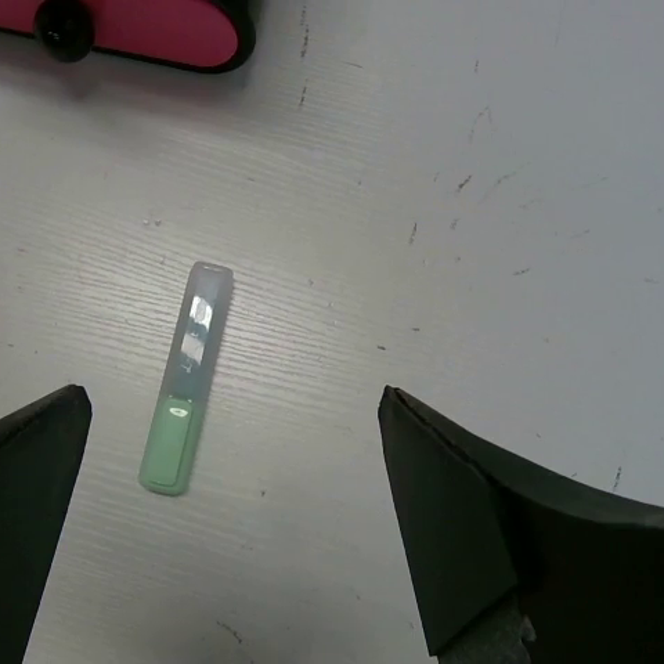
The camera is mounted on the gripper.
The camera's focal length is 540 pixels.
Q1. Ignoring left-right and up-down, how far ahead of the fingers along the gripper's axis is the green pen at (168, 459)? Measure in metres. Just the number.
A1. 0.043

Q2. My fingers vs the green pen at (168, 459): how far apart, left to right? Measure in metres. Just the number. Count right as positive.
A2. -0.038

